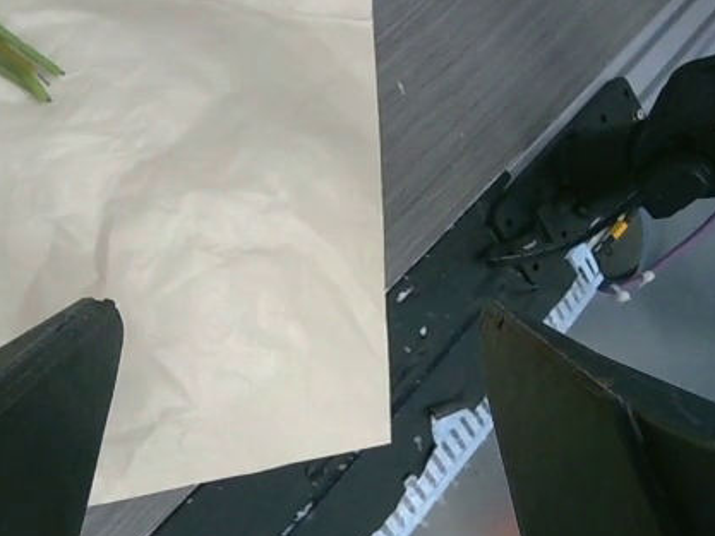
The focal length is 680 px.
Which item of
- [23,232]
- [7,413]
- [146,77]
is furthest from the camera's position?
[146,77]

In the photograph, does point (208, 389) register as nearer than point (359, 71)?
Yes

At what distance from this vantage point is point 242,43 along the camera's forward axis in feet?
1.25

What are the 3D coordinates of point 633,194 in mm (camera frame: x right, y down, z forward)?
(187, -51, 468)

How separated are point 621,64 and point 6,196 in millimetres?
495

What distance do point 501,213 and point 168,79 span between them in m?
0.25

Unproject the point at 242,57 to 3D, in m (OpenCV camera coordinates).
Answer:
(-0.067, -0.122, 0.381)

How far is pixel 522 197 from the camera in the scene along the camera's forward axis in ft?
1.61

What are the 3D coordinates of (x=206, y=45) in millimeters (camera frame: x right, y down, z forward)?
(-85, -126, 369)

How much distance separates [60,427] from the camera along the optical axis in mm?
113

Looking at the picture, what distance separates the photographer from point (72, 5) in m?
0.33

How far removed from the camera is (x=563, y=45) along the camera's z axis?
53.9 centimetres

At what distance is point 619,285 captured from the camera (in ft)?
1.82

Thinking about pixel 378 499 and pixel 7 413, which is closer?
pixel 7 413

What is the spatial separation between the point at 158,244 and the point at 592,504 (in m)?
0.29

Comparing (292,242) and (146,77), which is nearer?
(146,77)

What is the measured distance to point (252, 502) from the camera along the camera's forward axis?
1.244 ft

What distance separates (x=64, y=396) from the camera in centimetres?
11.3

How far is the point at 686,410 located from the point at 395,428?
0.35 m

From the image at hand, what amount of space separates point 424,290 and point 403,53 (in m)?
0.16

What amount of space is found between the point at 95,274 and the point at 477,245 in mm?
261

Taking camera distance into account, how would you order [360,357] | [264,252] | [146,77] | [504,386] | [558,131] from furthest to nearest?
[558,131] → [360,357] → [264,252] → [146,77] → [504,386]

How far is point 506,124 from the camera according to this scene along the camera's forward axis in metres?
0.50
